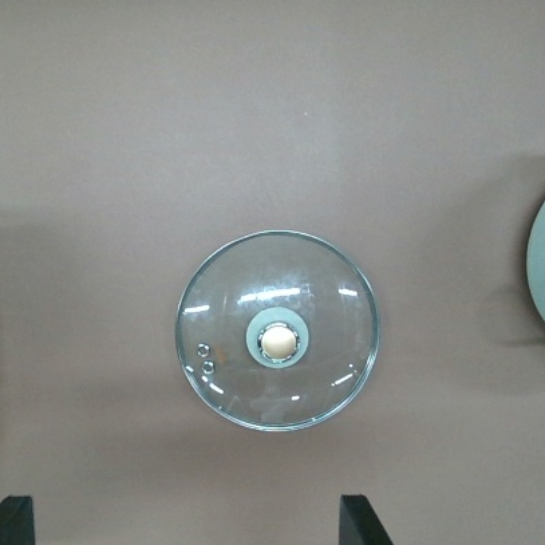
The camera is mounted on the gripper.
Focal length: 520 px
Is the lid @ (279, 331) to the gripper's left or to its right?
Right.
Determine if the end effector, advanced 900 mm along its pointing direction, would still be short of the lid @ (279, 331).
No.
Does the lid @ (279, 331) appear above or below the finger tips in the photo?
Above.
